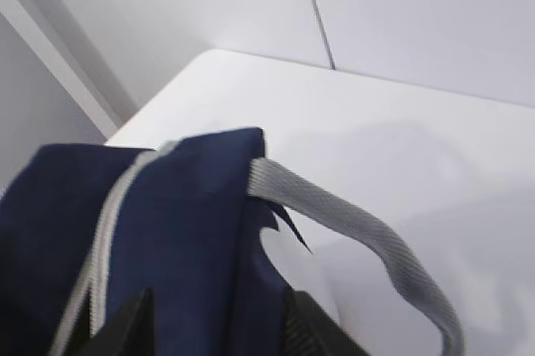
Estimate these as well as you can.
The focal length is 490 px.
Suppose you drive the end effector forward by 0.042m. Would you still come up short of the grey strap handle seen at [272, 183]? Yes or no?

yes

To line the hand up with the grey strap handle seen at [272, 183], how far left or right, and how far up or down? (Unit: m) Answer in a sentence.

Correction is 0.025m to the right and 0.007m up.

